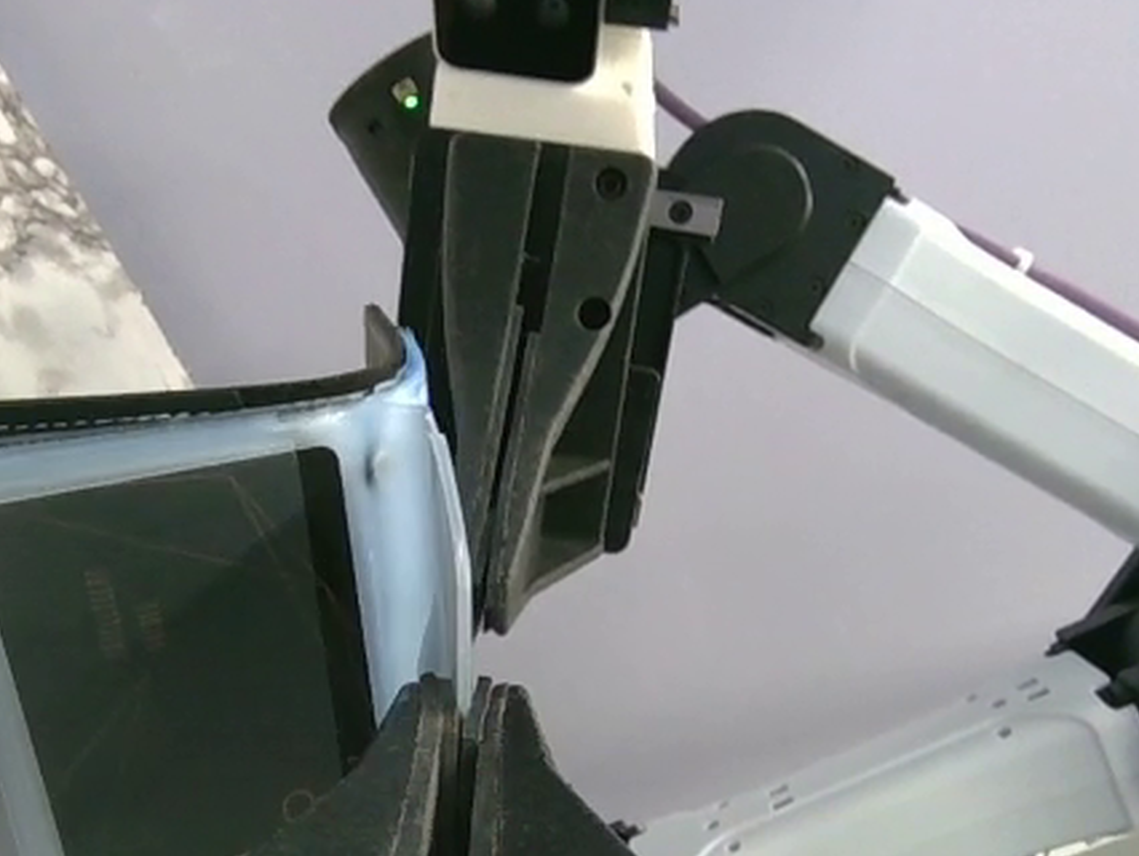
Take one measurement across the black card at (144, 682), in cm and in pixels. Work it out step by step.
Actual size: about 5.3 cm
Edge pixels: (20, 705), (362, 644)
Size in the image = sqrt((362 - 20)^2 + (705 - 644)^2) = 347 px
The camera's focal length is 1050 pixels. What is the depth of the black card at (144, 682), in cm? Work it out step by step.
Distance from the camera = focal length * actual size / size in the image = 1050 * 5.3 / 347 = 16.0 cm
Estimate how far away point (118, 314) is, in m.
0.541
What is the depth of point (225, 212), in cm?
59.3
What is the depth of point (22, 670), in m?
0.160
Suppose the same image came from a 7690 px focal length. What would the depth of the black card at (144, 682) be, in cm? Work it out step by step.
Distance from the camera = focal length * actual size / size in the image = 7690 * 5.3 / 347 = 117.5 cm
